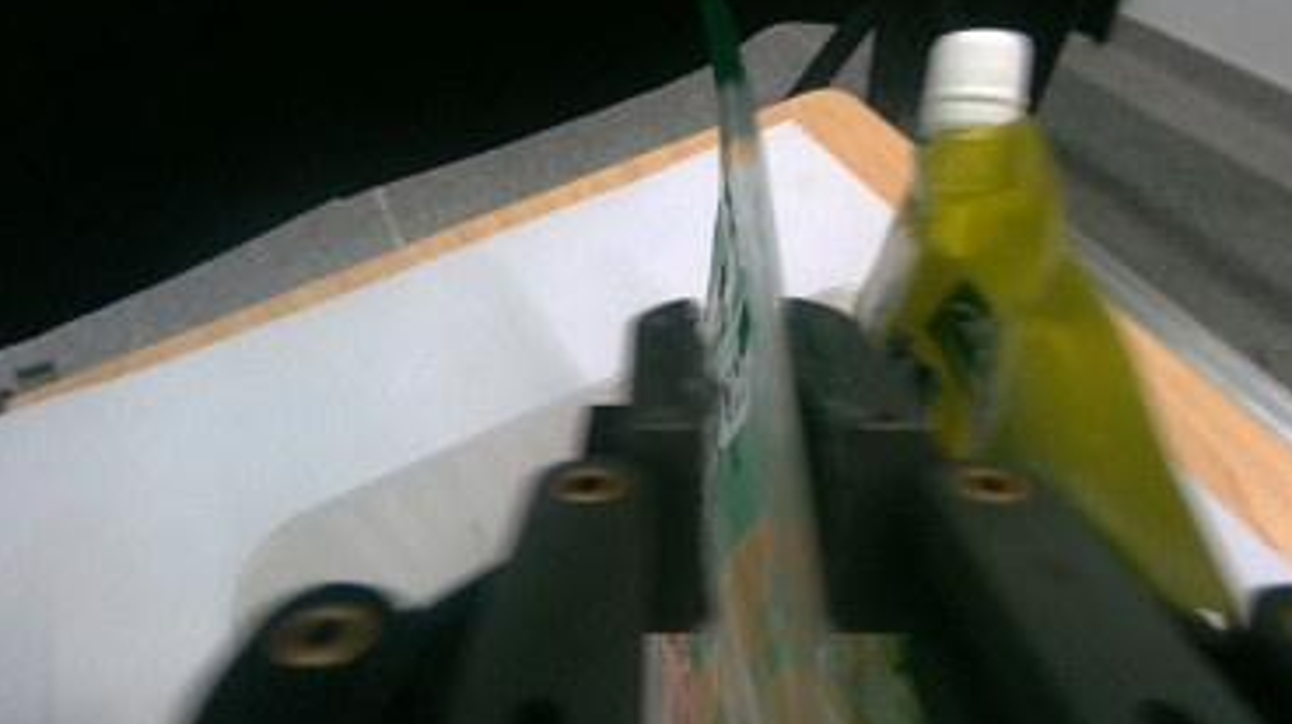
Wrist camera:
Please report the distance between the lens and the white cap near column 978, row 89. About 0.163 meters.
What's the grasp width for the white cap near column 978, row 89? Best guess: 0.020 meters.
